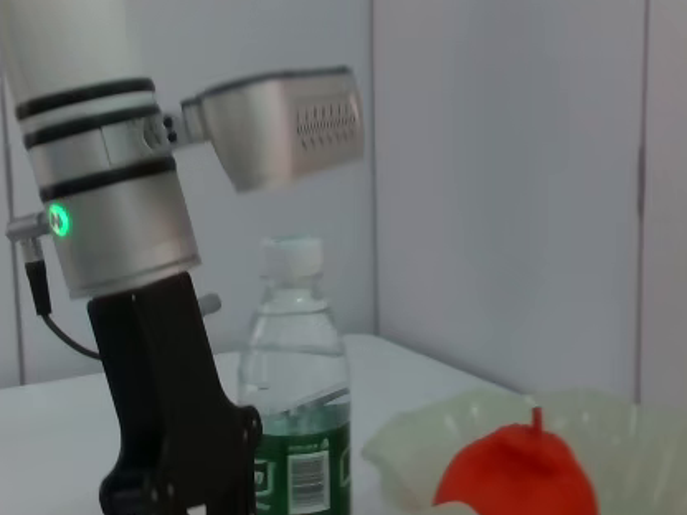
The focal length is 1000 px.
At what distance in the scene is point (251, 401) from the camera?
0.52m

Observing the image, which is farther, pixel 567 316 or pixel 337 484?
pixel 567 316

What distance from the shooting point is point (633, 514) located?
595 mm

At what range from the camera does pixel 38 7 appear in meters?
0.40

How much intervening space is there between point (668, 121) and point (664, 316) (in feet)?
0.44

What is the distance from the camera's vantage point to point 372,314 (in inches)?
43.11

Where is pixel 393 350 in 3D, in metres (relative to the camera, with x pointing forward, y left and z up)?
(0.999, -0.050, -0.093)

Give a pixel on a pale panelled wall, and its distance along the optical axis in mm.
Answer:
(502, 73), 839 mm

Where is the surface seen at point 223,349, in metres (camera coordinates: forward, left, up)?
(1.028, 0.123, -0.094)

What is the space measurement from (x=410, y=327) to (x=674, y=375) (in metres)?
0.37

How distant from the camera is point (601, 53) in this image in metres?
0.73

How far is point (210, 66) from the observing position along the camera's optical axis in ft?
3.19

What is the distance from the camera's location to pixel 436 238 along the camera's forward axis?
966 millimetres

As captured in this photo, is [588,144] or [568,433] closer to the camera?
[568,433]

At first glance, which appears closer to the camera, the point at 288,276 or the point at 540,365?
the point at 288,276

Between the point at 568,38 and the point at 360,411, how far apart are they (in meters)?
0.34

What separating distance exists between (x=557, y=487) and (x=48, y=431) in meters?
0.44

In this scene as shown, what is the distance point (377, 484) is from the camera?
0.66 m
